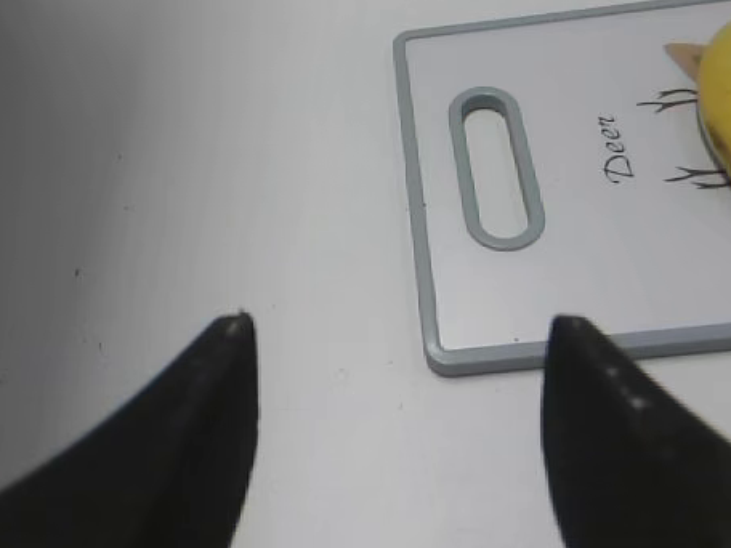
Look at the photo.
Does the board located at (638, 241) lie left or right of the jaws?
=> right
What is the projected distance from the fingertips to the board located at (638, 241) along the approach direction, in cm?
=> 24.4
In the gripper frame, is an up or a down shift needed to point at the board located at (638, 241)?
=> down
